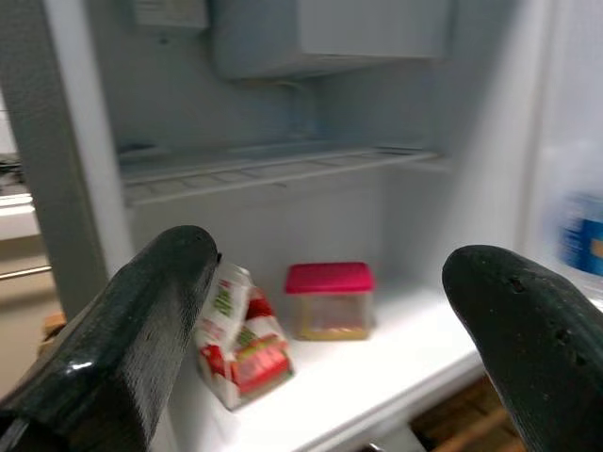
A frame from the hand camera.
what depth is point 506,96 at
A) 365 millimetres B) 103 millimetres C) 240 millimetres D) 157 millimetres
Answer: A
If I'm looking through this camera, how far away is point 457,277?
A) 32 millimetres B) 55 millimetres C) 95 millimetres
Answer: C
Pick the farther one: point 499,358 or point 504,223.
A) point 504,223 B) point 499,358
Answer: A
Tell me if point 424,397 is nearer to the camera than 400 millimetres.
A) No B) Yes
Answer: B
